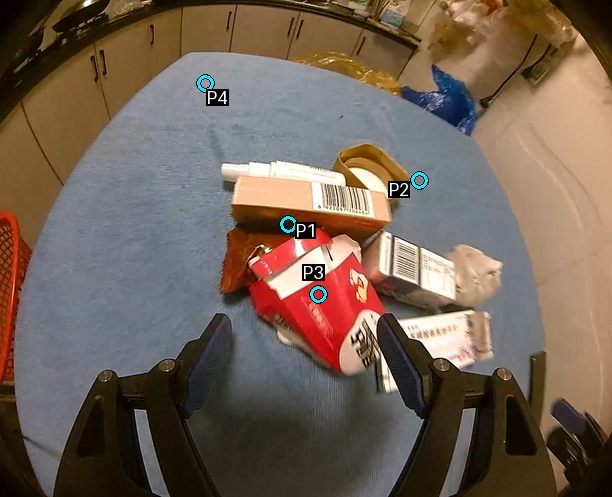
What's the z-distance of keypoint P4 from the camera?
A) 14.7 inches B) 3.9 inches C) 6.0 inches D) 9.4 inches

D

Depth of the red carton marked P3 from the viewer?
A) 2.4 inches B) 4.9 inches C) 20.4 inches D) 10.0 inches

B

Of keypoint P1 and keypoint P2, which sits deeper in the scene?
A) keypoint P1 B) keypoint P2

B

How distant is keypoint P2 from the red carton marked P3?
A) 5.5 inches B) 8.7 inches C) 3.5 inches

B

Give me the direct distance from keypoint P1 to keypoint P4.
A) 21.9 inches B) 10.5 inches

B

